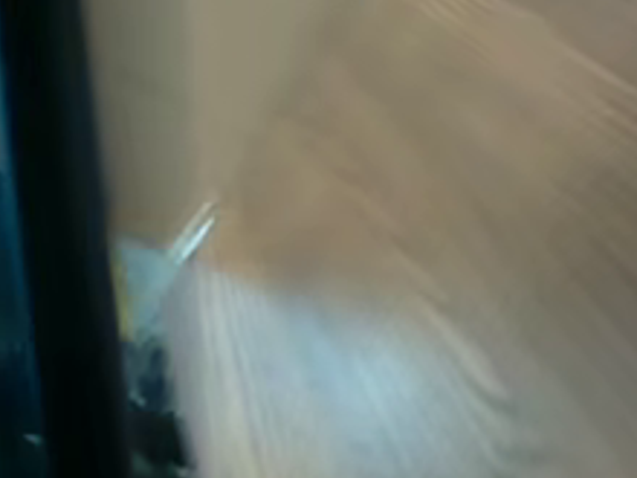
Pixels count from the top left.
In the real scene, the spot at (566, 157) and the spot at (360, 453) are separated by twenty-two centimetres, point to point.
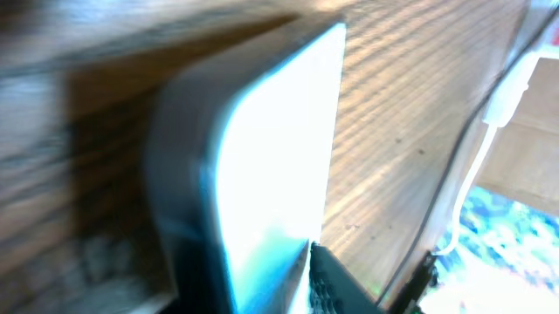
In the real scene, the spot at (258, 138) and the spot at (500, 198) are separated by one hundred four centimetres, point to point.
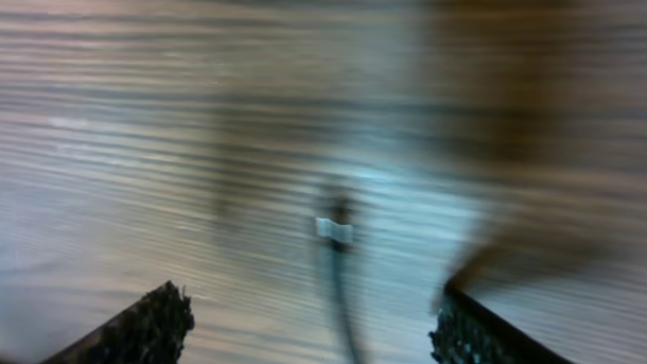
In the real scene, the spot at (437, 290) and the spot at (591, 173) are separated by five centimetres, point to point.
